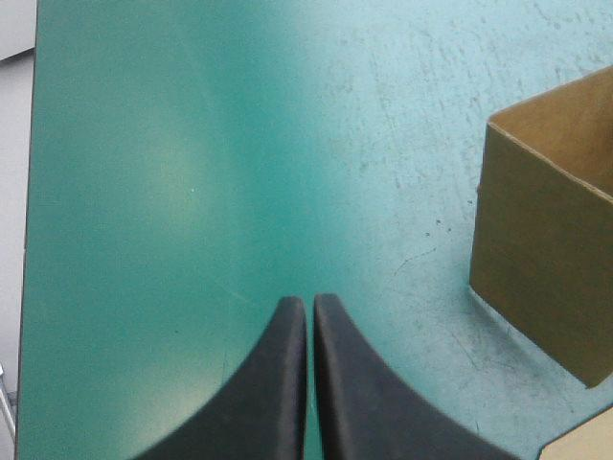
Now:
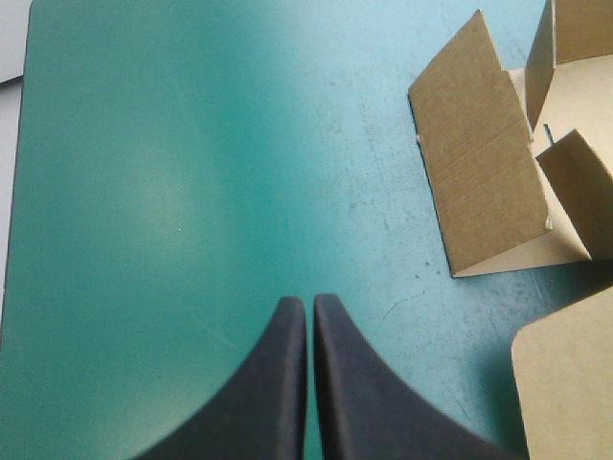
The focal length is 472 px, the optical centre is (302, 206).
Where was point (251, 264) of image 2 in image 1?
[263, 224]
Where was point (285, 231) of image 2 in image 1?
[297, 191]
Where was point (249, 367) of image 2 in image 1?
on the gripper
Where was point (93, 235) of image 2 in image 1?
[109, 198]
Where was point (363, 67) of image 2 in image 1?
[375, 25]
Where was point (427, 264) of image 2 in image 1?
[438, 221]
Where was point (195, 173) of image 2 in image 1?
[207, 136]
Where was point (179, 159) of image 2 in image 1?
[191, 122]
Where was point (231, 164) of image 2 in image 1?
[242, 126]
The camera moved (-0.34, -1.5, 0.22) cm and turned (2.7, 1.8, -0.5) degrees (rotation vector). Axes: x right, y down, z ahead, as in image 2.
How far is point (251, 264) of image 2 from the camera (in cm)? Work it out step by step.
Match in image 1: (263, 224)
Lens distortion: small
Without the rotation = (263, 224) rotated by (-2.7, -1.8, 0.5) degrees = (248, 246)
Parallax in y = 246 - 264 = -18 px
Pixels from centre = 246 - 206 = 40 px
Depth = (focal length * move down - pixels from centre * move ahead) / parallax = (472 * (-1.5) - 40 * 0.22) / (-18) = (-708 - 8.8) / (-18) = -716.8 / (-18) = 39.8 cm
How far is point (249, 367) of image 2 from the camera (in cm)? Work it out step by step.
Match in image 1: it moves with the camera, so can't triangulate
Depth by eye: about 8.4 cm
